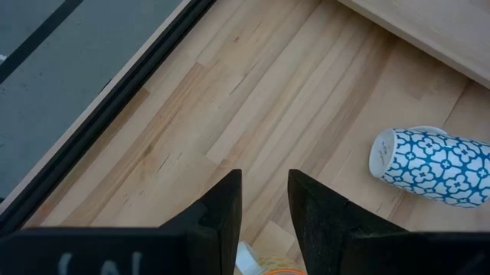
**Question:** Which way is the wooden board seen at x=442, y=25 from the gripper, left or right? Use a full sentence.
**Answer:** Relative to my fingers, the wooden board seen at x=442, y=25 is on my right.

**Question:** wrist view, fingers at the wooden board seen at x=442, y=25, up or down? Use a full sentence.
**Answer:** Going by the hand-eye camera, the hand must shift toward the wooden board seen at x=442, y=25 up.

**Question:** What's the approach distance from the fingertips to the wooden board seen at x=442, y=25 (m)? Use a full sentence.
**Answer:** In the gripper's forward direction, the gap from the tips to the wooden board seen at x=442, y=25 measures 0.275 m.

**Question:** What is the Euclidean distance from the gripper fingertips to the blue-and-white patterned mug (m)? Use a full sentence.
**Answer:** The separation between the fingertips and the blue-and-white patterned mug measures 0.251 m.

